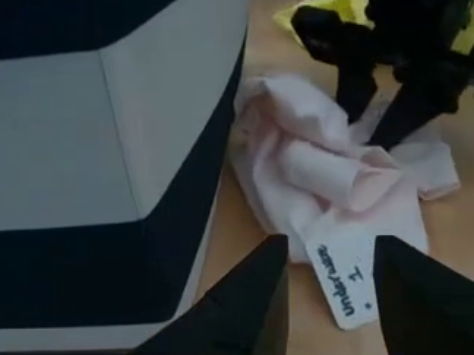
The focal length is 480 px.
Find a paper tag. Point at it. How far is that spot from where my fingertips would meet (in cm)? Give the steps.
Where the fingertips would meet: pixel (334, 258), depth ≈ 11.0 cm
Paper tag: pixel (345, 279), depth ≈ 25.5 cm
Forward = object depth - fingertip depth = 25.5 - 11.0 = 14.5 cm
Right of the fingertips ≈ 2.0 cm
Down from the fingertips ≈ 3.7 cm
Total distance = sqrt(forward^2 + right^2 + down^2) = sqrt(14.5^2 + 2.0^2 + 3.7^2) = 15.1 cm
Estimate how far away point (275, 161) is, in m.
0.31
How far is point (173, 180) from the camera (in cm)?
18.6
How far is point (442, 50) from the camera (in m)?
0.32
